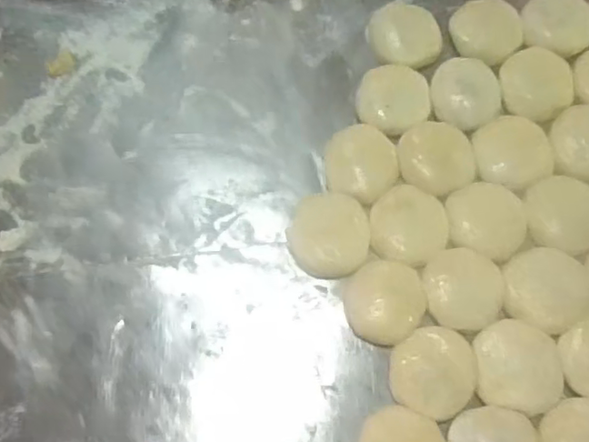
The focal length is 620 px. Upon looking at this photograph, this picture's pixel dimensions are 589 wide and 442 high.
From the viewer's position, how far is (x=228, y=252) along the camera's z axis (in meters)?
0.472

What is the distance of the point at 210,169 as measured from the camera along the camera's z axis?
48.7 cm

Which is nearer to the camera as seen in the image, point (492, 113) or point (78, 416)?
point (78, 416)

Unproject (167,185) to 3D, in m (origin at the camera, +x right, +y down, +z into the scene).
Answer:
(-0.098, -0.027, 0.485)

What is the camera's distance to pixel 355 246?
1.483 ft

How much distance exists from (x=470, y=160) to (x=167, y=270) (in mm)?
243

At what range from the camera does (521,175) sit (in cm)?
47.0

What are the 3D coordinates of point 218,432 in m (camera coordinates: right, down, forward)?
(-0.052, 0.145, 0.424)

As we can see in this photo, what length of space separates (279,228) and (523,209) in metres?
0.182

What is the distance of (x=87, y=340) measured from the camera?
1.477 feet

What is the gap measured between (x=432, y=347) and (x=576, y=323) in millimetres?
101

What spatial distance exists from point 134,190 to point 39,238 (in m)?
0.080

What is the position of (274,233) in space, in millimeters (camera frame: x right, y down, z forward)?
(-15, 9, 473)

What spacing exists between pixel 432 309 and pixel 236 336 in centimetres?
14.1

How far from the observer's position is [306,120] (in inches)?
19.78

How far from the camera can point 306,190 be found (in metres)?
0.481

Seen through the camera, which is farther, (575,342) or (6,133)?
(6,133)

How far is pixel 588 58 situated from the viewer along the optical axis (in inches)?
19.73

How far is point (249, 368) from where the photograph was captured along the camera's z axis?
44.1 centimetres

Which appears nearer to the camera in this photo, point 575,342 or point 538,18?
point 575,342

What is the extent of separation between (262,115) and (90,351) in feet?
0.728
